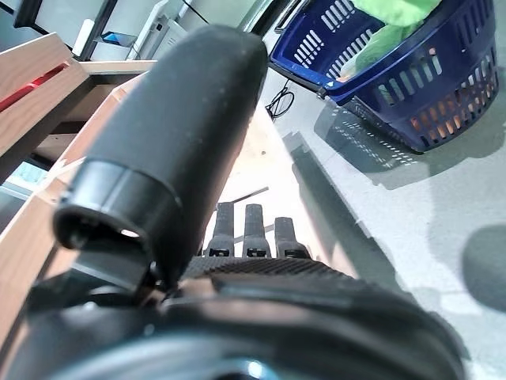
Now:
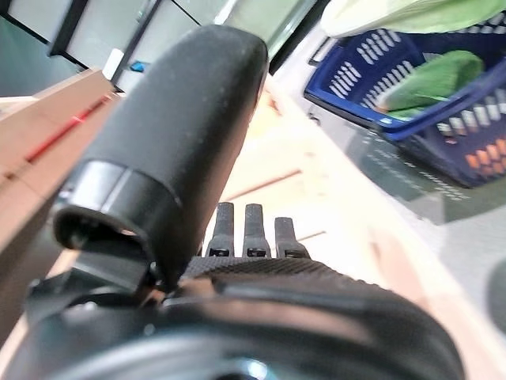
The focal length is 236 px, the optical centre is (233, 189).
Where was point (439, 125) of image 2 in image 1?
[380, 88]
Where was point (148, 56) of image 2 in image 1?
[121, 27]
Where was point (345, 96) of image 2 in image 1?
[309, 65]
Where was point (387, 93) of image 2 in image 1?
[349, 62]
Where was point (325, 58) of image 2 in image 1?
[288, 25]
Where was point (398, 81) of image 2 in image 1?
[360, 50]
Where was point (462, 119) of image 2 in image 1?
[400, 81]
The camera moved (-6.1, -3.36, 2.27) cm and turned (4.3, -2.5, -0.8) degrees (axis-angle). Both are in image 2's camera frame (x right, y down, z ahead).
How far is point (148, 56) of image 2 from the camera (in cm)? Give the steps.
In image 1: (121, 27)
Lens distortion: small
Without the rotation = (121, 27) rotated by (-4.3, 2.5, 0.8) degrees = (140, 53)
Disparity in x = 140 - 148 = -8 px, too small to triangulate
Estimated depth ~ 181.7 cm
